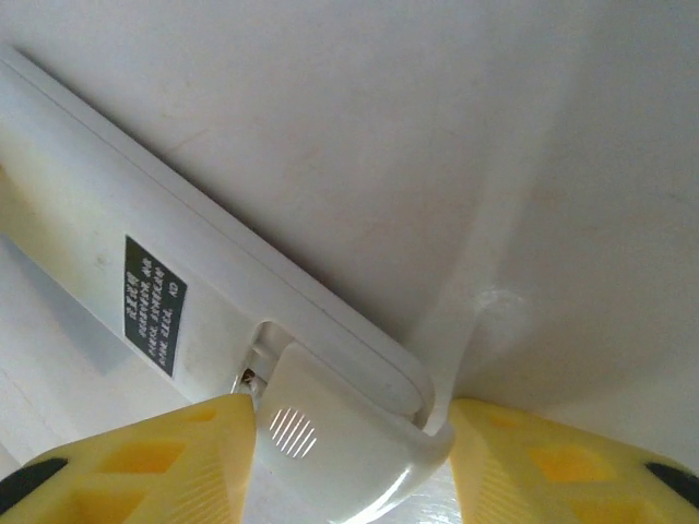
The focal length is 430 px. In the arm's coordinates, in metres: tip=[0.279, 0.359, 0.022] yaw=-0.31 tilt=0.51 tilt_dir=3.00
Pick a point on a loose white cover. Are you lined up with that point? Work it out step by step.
Loose white cover: at (327, 448)
Going straight down, the gripper lands at: (353, 415)
Offset right in the picture: about 0.000 m
Offset up in the picture: about 0.003 m
Picture right, in the arm's axes = (cos(yaw), sin(yaw)) = (cos(-0.31), sin(-0.31)) = (0.952, -0.305)
Picture up, in the arm's axes = (-sin(yaw), cos(yaw)) = (0.305, 0.952)
Move = offset right * picture right + offset up * picture up = 0.000 * (0.952, -0.305) + 0.003 * (0.305, 0.952) = (0.001, 0.003) m
Target = tip + move = (0.279, 0.359) + (0.001, 0.003) = (0.280, 0.362) m
Distance to move = sqrt(0.001^2 + 0.003^2) = 0.003 m
Lined up (within 0.02 m)? 0.003 < 0.02, so yes
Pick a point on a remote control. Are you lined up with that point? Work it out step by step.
Remote control: at (213, 293)
Going straight down, the gripper lands at: (353, 415)
Offset right in the picture: about -0.025 m
Offset up in the picture: about 0.031 m
Picture right, in the arm's axes = (cos(yaw), sin(yaw)) = (cos(-0.31), sin(-0.31)) = (0.952, -0.305)
Picture up, in the arm's axes = (-sin(yaw), cos(yaw)) = (0.305, 0.952)
Move = offset right * picture right + offset up * picture up = -0.025 * (0.952, -0.305) + 0.031 * (0.305, 0.952) = (-0.014, 0.037) m
Target = tip + move = (0.279, 0.359) + (-0.014, 0.037) = (0.265, 0.396) m
Distance to move = sqrt((-0.014)^2 + 0.037^2) = 0.040 m
Lined up (within 0.02 m)? 0.040 >= 0.02, so no
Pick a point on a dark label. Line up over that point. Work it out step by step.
Dark label: at (153, 300)
Going straight down, the gripper lands at: (353, 415)
Offset right in the picture: about -0.043 m
Offset up in the picture: about 0.023 m
Picture right, in the arm's axes = (cos(yaw), sin(yaw)) = (cos(-0.31), sin(-0.31)) = (0.952, -0.305)
Picture up, in the arm's axes = (-sin(yaw), cos(yaw)) = (0.305, 0.952)
Move = offset right * picture right + offset up * picture up = -0.043 * (0.952, -0.305) + 0.023 * (0.305, 0.952) = (-0.034, 0.035) m
Target = tip + move = (0.279, 0.359) + (-0.034, 0.035) = (0.245, 0.394) m
Distance to move = sqrt((-0.034)^2 + 0.035^2) = 0.049 m
Lined up before moving (within 0.02 m)? 0.049 >= 0.02, so no
